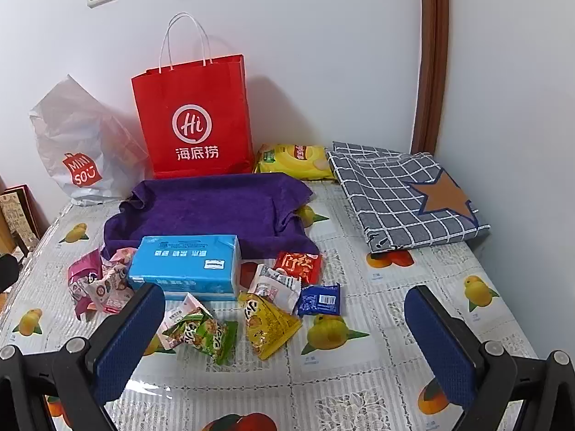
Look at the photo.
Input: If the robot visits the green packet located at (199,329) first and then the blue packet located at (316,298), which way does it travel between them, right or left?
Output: right
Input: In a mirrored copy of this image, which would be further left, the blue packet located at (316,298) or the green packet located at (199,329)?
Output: the blue packet
